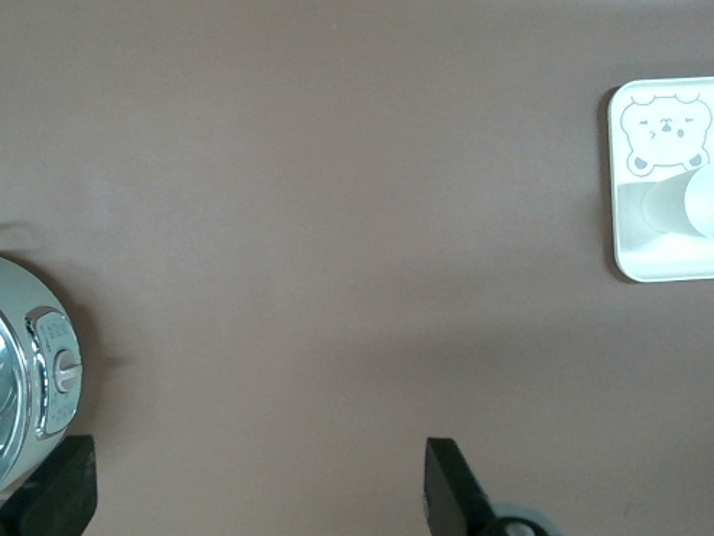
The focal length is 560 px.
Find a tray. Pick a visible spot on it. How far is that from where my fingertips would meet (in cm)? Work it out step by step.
Where the fingertips would meet: at (259, 468), depth: about 16.4 cm
Tray: at (675, 259), depth: about 61.6 cm
Forward = object depth - fingertip depth = 61.6 - 16.4 = 45.2 cm
Right of the fingertips: about 43.3 cm
Down from the fingertips: about -5.9 cm
Distance = sqrt(forward^2 + right^2 + down^2) = sqrt(45.2^2 + 43.3^2 + (-5.9)^2) = 62.9 cm
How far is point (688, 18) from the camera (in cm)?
61.9
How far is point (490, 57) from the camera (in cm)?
61.5
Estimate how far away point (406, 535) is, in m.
0.619
